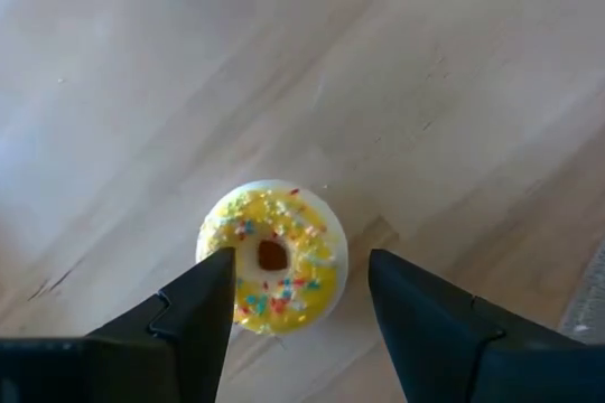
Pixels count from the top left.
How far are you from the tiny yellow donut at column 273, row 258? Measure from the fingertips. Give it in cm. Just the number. 1.1
